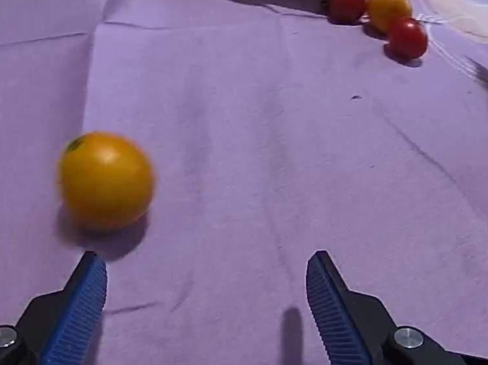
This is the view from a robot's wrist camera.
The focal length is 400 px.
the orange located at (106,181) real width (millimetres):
34
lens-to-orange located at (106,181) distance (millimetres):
133
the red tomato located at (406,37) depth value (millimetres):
241
